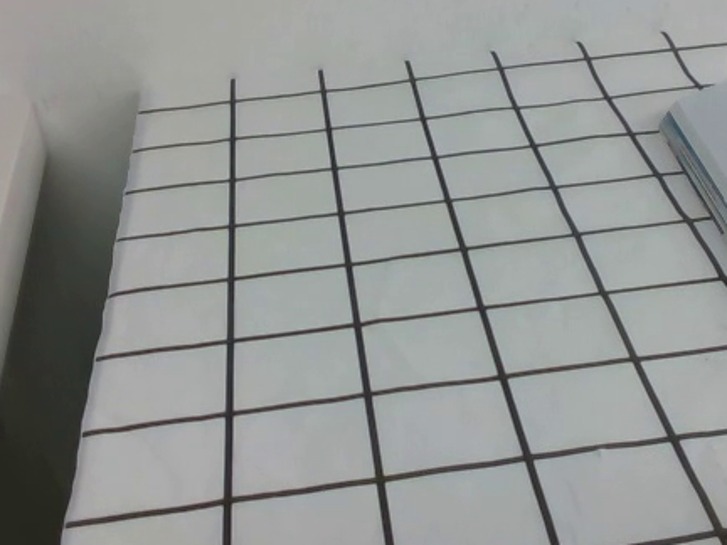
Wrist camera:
Q1. quick check: the spot at pixel 594,429 or the spot at pixel 219,115 closer to cam?
A1. spot at pixel 594,429

Q2. Which is the more faraway one, the spot at pixel 106,325 or the spot at pixel 143,182?
A2. spot at pixel 143,182

